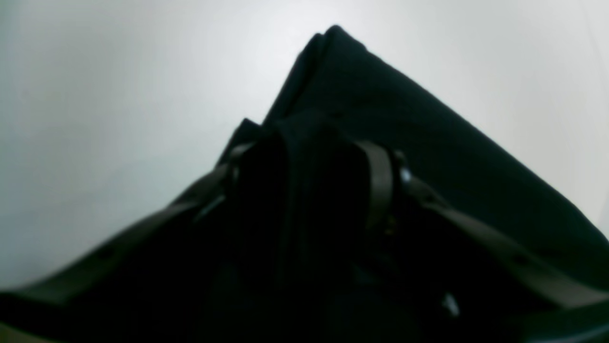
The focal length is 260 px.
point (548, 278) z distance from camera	5cm.
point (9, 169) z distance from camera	12cm.
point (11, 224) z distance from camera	13cm.
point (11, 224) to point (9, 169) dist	3cm.
